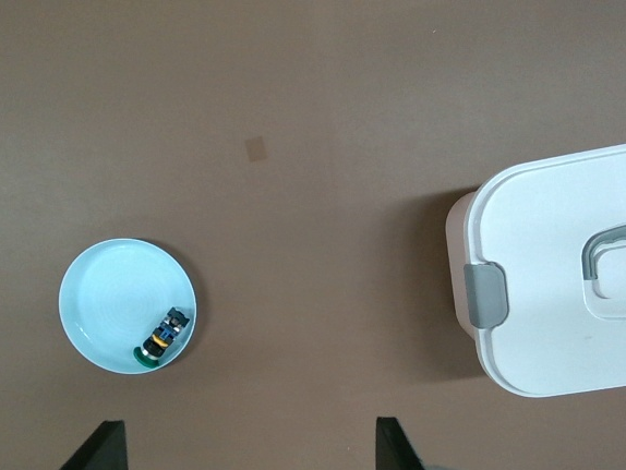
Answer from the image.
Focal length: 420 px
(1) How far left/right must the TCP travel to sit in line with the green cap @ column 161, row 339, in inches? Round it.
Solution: Left: 6 inches
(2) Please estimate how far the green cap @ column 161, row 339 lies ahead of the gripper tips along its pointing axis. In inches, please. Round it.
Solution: Approx. 15 inches
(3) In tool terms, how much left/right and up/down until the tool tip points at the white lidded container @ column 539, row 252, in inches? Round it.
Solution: Right: 10 inches, then up: 2 inches
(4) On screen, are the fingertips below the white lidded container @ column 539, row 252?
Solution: Yes
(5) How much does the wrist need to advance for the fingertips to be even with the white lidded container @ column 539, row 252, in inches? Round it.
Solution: Approx. 10 inches
